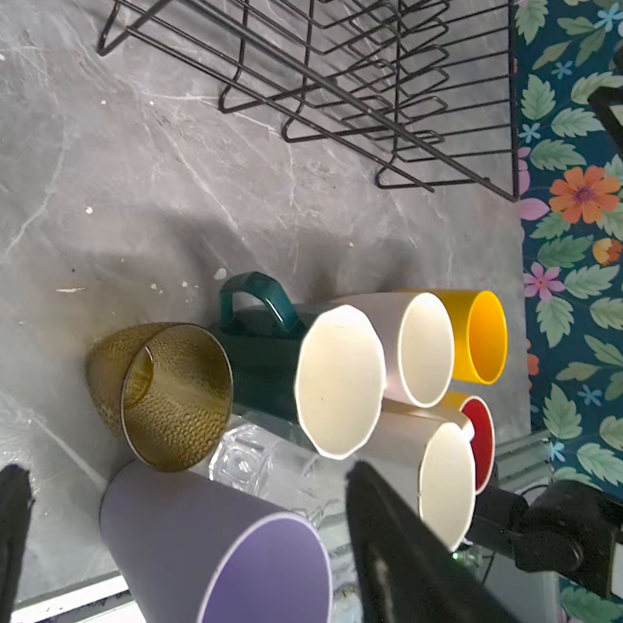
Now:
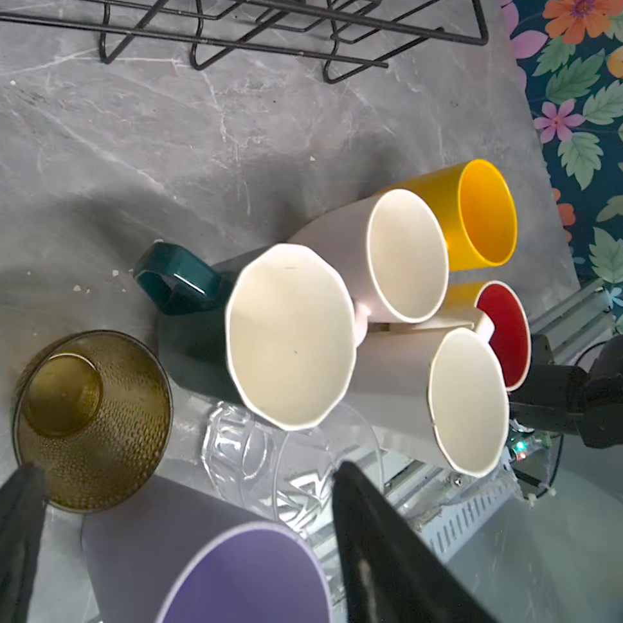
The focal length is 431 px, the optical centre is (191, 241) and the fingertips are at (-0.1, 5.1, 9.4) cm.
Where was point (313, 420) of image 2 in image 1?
[341, 453]
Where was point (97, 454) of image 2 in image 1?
[144, 430]
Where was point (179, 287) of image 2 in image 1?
[252, 312]
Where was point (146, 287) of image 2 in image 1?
[222, 303]
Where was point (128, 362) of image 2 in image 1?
[194, 361]
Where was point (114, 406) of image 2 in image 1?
[161, 395]
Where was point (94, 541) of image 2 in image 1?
[116, 508]
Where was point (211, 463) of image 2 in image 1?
[217, 475]
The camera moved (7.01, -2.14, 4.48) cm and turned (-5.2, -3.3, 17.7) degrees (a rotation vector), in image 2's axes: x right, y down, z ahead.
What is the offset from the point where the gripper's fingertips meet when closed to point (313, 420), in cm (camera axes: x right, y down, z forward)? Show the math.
In image 1: (341, 453)
Lens distortion: small
With the camera's turn undone = (341, 453) rotated by (5.2, 3.3, -17.7) degrees = (415, 354)
Parallax in x = 415 - 313 = 102 px
Pixels from centre = 415 - 191 = 224 px
Depth = (focal length * move right - pixels from centre * move ahead) / parallax = (431 * 7.01 - 224 * 4.48) / 102 = (3021.31 - 1003.52) / 102 = 2017.79 / 102 = 19.8 cm
Right of the camera ≈ 5.6 cm
Down from the camera ≈ 7.7 cm
Offset = (right, down, depth) - fingertips = (5.6, 7.7, 19.8) - (-0.1, 5.1, 9.4) = (5.7, 2.6, 10.4) cm
If I closed now, would that point be between the fingertips? no
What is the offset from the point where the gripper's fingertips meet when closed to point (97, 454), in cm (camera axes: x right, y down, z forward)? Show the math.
In image 1: (144, 430)
Lens distortion: small
With the camera's turn undone = (144, 430) rotated by (5.2, 3.3, -17.7) degrees = (221, 387)
Parallax in x = 221 - 97 = 124 px
Pixels from centre = 221 - 191 = 30 px
Depth = (focal length * move right - pixels from centre * move ahead) / parallax = (431 * 7.01 - 30 * 4.48) / 124 = (3021.31 - 134.4) / 124 = 2886.91 / 124 = 23.3 cm
Right of the camera ≈ -5.1 cm
Down from the camera ≈ 10.7 cm
Offset = (right, down, depth) - fingertips = (-5.1, 10.7, 23.3) - (-0.1, 5.1, 9.4) = (-5.0, 5.6, 13.9) cm
If I closed now, would that point be between the fingertips? no
